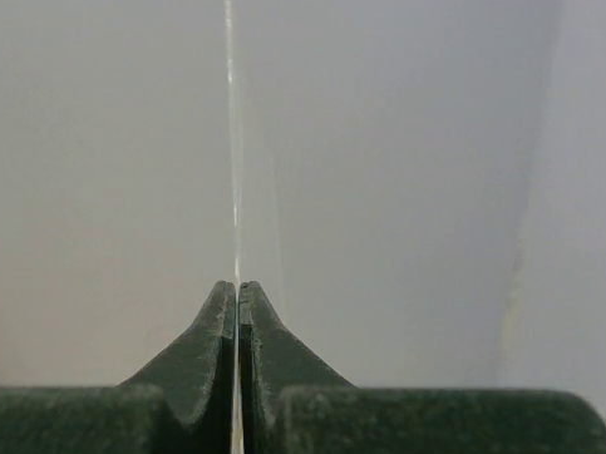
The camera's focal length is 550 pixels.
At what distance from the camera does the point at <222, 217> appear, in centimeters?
67.8 cm
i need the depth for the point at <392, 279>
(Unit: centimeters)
73.4 cm
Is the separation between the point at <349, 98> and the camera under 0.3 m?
no
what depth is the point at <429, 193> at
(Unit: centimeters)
67.5 cm
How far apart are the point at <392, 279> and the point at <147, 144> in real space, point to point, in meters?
0.358 m
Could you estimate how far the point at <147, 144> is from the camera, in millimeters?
628 mm
